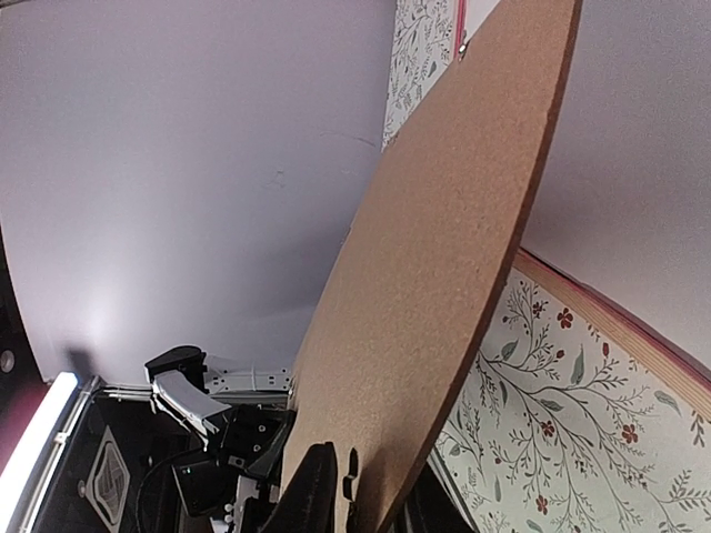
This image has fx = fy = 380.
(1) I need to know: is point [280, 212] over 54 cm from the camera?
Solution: yes
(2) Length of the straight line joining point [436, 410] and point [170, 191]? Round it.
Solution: around 81 cm
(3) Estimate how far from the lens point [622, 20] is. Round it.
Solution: around 18 cm
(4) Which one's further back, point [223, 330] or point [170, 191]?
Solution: point [223, 330]
